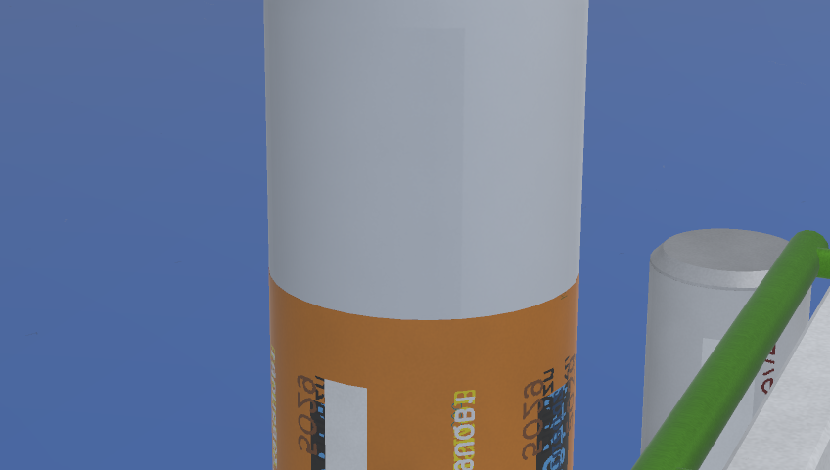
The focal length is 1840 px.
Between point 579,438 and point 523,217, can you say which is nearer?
point 523,217

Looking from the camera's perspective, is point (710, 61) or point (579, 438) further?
point (710, 61)

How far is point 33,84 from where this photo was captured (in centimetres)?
140.3

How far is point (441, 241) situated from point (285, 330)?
0.058 meters

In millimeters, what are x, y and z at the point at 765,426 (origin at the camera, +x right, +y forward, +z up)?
(52, 270, -28)

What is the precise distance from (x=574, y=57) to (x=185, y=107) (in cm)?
88.2

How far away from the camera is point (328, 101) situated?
47.1 cm

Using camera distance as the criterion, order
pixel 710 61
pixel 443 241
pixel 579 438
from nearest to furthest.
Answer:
pixel 443 241
pixel 579 438
pixel 710 61

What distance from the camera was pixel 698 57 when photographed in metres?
1.509

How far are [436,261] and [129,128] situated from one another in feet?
2.730

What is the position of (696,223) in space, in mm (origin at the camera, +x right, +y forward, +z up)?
(165, 1077, 7)

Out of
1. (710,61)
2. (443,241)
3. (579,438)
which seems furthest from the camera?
(710,61)

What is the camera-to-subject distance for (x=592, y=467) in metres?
0.758

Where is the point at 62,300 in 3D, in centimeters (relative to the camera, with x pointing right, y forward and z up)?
(-18.2, 94.7, -3.4)

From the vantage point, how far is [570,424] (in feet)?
1.714

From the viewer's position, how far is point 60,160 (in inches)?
47.28

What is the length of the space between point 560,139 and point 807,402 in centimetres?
21.3

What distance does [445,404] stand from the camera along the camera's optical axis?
48.9 centimetres

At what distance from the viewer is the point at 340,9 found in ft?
1.520

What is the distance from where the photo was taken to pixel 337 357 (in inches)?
19.34

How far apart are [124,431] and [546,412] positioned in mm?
329

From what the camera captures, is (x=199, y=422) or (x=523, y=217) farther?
(x=199, y=422)

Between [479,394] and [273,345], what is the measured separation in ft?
0.210
